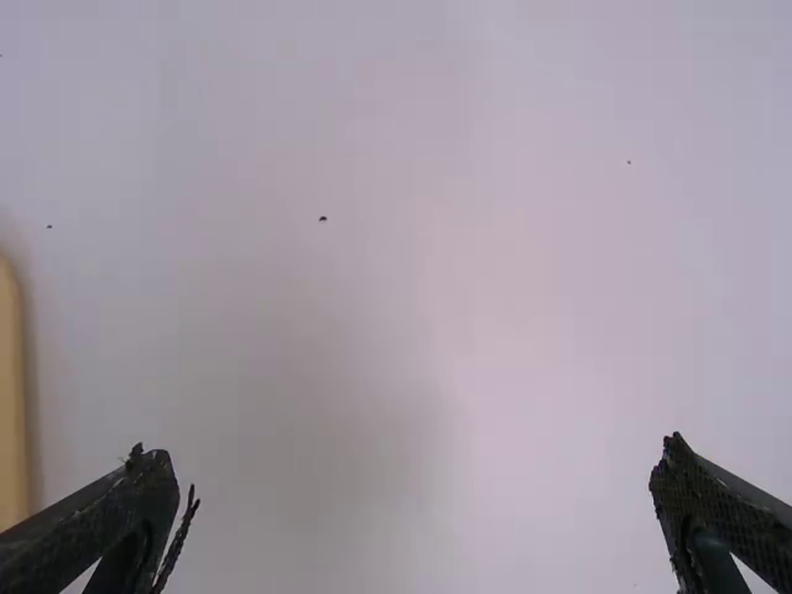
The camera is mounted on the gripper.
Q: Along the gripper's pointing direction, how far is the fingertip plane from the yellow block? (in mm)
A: About 71 mm.
